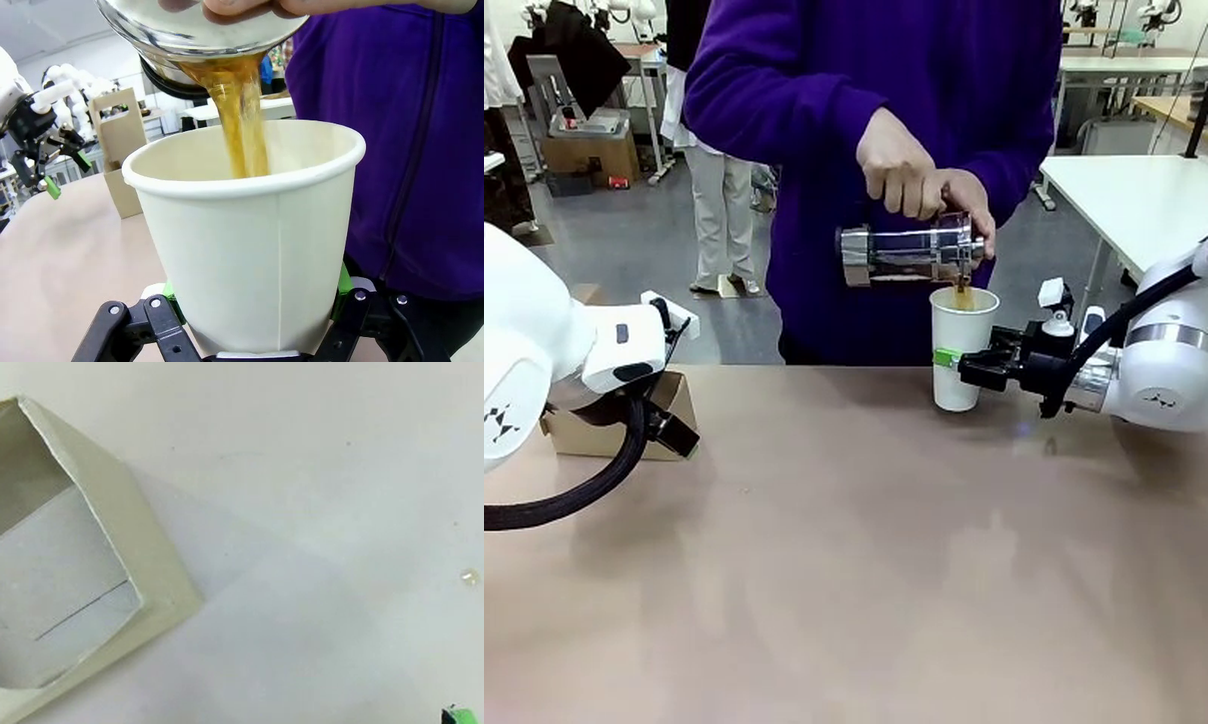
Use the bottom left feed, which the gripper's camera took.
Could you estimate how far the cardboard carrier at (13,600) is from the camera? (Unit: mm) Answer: 259 mm
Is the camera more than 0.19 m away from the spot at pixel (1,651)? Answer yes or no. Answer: yes
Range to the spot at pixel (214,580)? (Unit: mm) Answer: 245 mm
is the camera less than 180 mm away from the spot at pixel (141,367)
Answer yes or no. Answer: no
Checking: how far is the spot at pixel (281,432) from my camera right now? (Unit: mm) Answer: 251 mm
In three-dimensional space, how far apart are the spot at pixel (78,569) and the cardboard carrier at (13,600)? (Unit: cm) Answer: 4.0 cm
